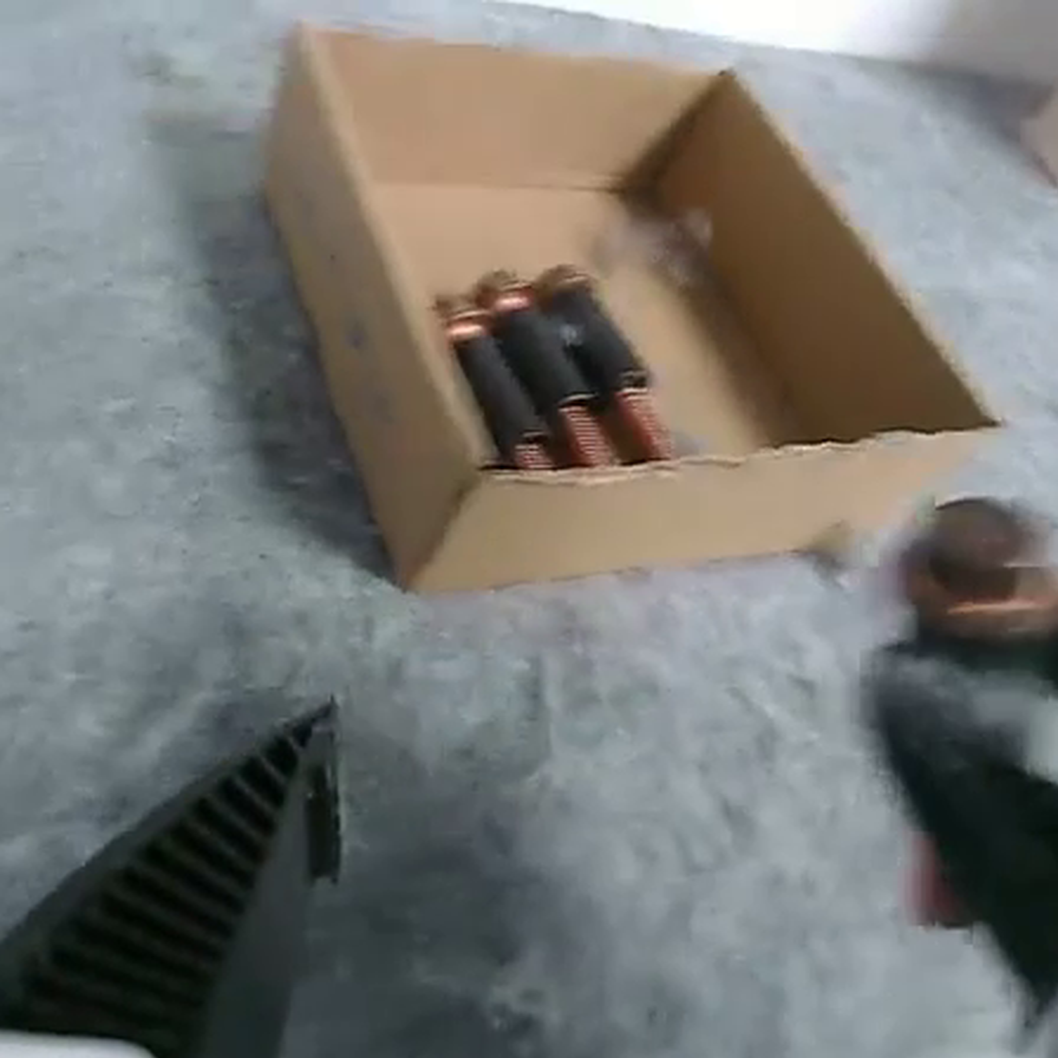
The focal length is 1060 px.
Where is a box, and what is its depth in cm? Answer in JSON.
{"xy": [360, 284], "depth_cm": 25.7}
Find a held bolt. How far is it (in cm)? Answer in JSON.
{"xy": [974, 567], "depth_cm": 12.5}
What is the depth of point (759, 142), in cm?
33.0
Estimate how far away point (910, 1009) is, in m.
0.223
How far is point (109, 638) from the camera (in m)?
0.224
